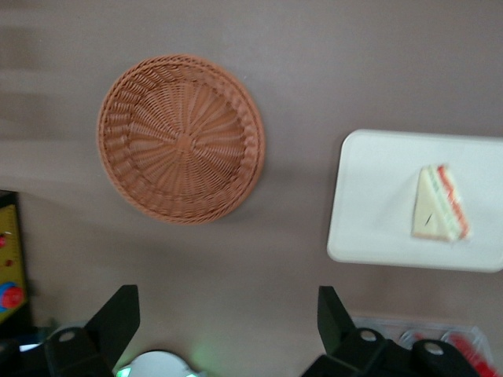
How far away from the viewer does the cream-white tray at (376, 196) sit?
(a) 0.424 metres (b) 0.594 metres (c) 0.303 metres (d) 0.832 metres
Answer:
b
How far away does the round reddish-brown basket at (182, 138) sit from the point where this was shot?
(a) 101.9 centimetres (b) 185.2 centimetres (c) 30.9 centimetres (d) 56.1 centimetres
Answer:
d
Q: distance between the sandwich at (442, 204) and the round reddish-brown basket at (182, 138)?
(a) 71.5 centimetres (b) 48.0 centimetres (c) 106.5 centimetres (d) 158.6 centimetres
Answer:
b
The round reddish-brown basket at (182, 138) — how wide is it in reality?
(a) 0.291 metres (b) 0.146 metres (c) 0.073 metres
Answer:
a
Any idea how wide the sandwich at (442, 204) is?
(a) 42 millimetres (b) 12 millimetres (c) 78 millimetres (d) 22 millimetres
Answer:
c
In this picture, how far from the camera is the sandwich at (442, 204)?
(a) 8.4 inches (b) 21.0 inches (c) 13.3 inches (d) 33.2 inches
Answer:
b
